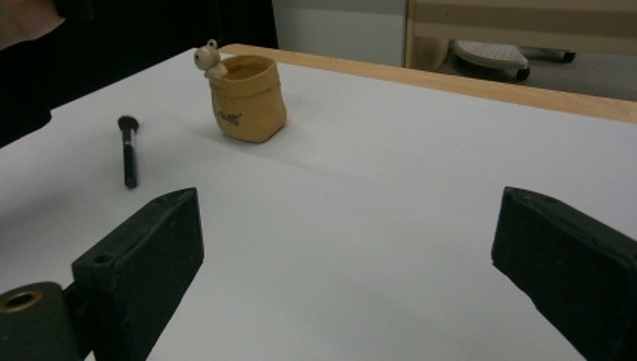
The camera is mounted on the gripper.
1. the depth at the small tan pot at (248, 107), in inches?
13.5 inches.
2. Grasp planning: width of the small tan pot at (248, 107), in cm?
Somewhere near 7.4 centimetres.
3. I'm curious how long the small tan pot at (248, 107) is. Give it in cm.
It measures roughly 10.6 centimetres.
